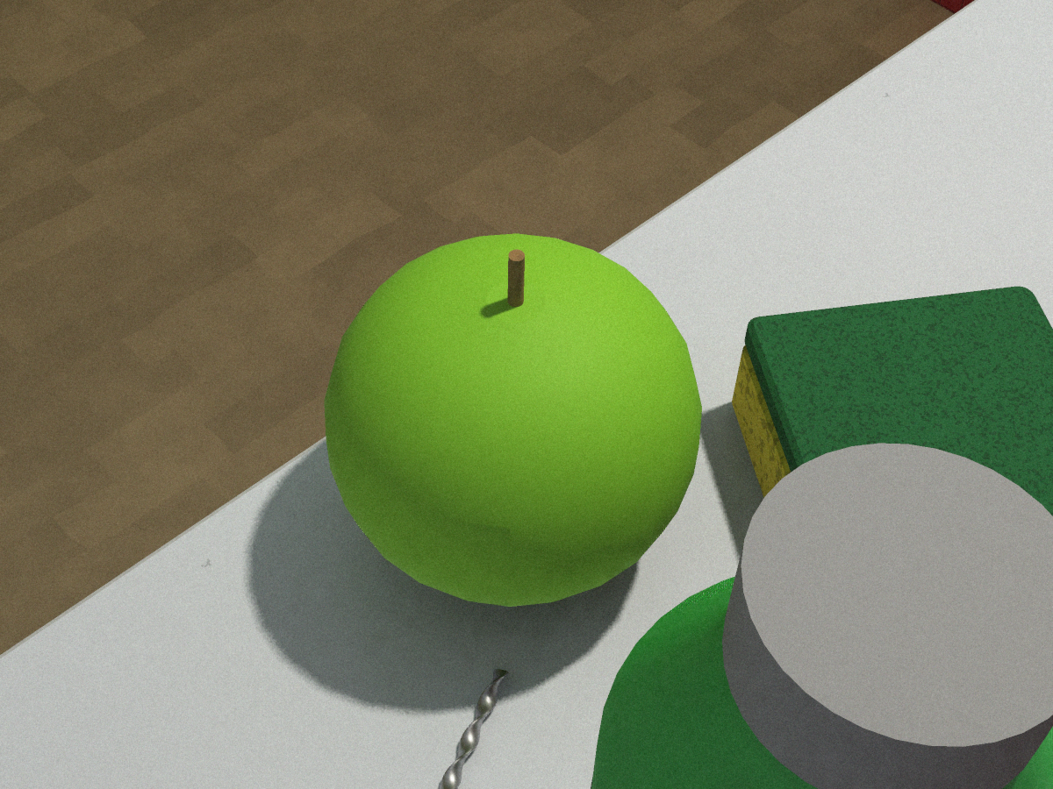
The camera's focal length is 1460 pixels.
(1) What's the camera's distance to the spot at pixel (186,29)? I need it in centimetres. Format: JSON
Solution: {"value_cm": 184.1}
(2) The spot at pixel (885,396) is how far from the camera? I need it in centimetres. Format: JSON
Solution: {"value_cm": 26.1}
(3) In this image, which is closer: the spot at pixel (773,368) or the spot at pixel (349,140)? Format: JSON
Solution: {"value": "spot at pixel (773,368)"}
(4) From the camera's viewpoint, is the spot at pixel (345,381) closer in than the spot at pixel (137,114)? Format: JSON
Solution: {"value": true}
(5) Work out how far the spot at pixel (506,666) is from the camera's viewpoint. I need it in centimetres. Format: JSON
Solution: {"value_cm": 25.3}
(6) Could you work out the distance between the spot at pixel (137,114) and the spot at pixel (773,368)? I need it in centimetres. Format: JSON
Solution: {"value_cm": 159.1}
